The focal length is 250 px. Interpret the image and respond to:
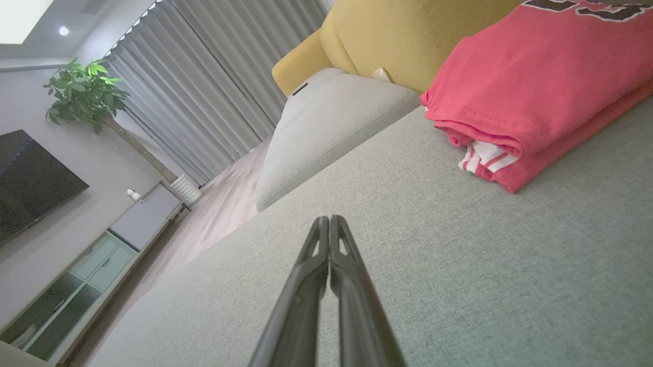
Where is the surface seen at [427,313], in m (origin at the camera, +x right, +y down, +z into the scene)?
(0.066, 0.073, 0.163)

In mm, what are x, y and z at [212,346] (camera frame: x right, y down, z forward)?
(-120, 150, 259)

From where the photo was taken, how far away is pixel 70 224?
2126mm

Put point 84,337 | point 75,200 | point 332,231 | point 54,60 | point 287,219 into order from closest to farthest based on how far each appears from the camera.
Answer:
point 332,231
point 287,219
point 84,337
point 75,200
point 54,60

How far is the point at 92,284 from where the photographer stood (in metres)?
1.764

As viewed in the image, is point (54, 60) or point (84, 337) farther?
point (54, 60)

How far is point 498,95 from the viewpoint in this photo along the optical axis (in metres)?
0.203

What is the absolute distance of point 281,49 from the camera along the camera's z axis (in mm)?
3304

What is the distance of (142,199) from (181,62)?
1.972 m

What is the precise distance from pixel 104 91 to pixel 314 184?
3498 millimetres

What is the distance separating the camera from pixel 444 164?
0.253 metres

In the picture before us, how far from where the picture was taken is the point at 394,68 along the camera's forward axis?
0.785 m

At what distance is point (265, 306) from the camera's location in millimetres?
254

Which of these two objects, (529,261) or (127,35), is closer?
(529,261)

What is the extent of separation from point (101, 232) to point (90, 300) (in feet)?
1.793

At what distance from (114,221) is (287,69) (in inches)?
86.48

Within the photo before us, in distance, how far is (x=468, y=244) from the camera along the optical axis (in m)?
0.179

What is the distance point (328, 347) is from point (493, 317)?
0.110 m

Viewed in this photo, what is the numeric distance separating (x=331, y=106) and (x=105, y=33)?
3970mm

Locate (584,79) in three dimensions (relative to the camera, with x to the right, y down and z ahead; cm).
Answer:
(18.3, -8.8, 16.7)

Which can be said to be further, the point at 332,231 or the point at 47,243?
the point at 47,243

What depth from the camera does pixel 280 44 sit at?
3273 millimetres

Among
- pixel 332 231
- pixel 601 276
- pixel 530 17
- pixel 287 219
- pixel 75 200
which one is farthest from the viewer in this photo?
pixel 75 200
